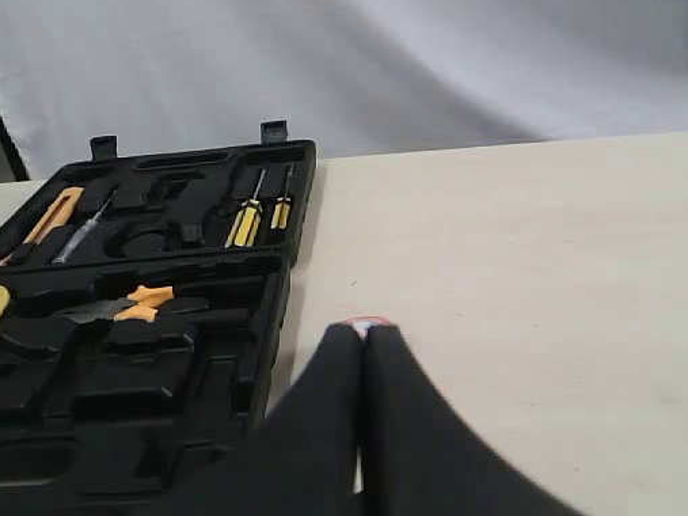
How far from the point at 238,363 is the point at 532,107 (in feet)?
2.153

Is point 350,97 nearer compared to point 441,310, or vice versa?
point 441,310

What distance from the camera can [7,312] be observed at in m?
0.486

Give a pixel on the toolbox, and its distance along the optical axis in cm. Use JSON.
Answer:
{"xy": [251, 370], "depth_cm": 40.3}

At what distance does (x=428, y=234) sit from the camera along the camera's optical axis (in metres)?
0.558

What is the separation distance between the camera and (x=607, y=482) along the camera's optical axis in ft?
1.111

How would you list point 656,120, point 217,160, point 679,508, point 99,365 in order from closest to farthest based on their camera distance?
point 679,508, point 99,365, point 217,160, point 656,120

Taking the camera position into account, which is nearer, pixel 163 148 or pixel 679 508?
pixel 679 508

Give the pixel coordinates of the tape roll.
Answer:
(368, 321)

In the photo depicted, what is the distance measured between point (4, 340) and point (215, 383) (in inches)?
6.49

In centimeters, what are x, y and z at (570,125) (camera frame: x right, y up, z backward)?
(31.1, 18.2, -90.9)

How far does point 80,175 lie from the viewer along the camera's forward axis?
70.4 cm

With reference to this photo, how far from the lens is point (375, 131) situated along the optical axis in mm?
1021

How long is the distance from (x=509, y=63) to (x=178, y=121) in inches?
20.37

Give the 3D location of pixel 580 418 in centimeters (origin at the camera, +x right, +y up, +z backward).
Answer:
(12.8, -8.7, -37.4)

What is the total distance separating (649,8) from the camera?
2.613ft

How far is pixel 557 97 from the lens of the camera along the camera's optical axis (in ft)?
2.936

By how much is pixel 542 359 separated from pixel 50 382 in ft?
0.991

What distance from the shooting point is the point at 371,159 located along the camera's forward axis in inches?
27.47
